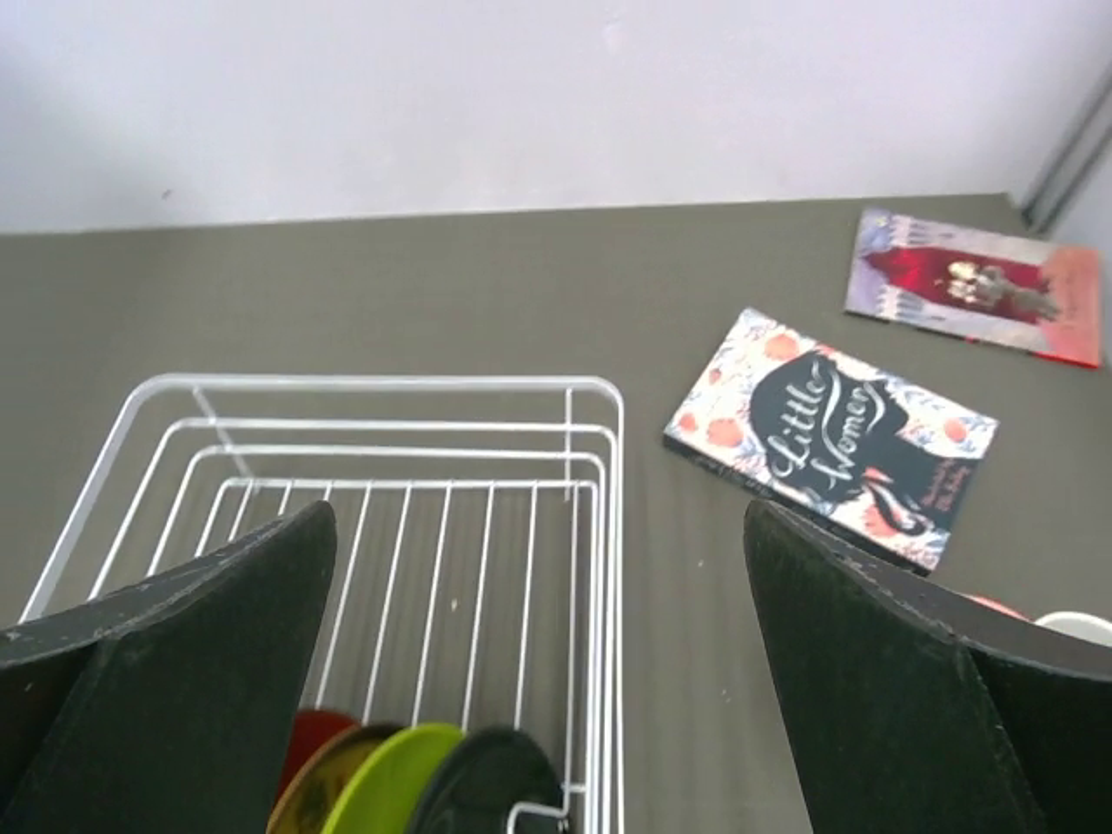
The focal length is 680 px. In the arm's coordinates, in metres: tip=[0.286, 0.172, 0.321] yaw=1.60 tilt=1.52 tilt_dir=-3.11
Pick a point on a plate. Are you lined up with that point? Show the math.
Plate: pixel (376, 803)
Going straight down, the gripper lands at: (580, 774)
Error right in the picture ≈ -0.086 m
Error up in the picture ≈ -0.030 m
Picture right, in the arm's axes = (cos(yaw), sin(yaw)) = (cos(1.60), sin(1.60)) = (-0.029, 1.000)
Picture up, in the arm's axes = (-sin(yaw), cos(yaw)) = (-1.000, -0.029)
Move = error right * picture right + error up * picture up = -0.086 * (-0.029, 1.000) + (-0.030) * (-1.000, -0.029) = (0.032, -0.085) m
New position = tip + move = (0.286, 0.172) + (0.032, -0.085) = (0.318, 0.087) m
Length of the move = sqrt(0.032^2 + (-0.085)^2) = 0.091 m
Lined up (within 0.02 m)? 0.091 >= 0.02, so no
